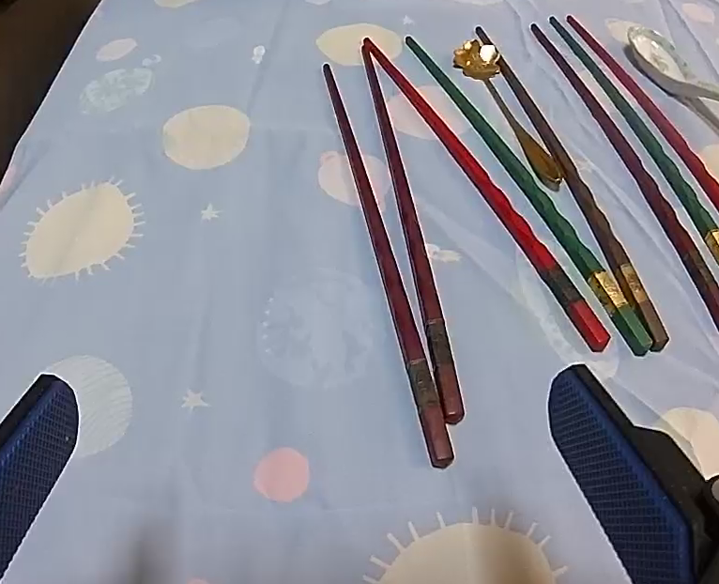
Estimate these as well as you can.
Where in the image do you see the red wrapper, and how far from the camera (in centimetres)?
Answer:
I can't see the red wrapper here.
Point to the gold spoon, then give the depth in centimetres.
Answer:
(505, 112), 29.3 centimeters
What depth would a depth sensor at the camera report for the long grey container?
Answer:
I can't spot any long grey container.
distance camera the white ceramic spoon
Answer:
30.5 centimeters.
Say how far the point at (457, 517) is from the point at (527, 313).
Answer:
8.5 centimeters.
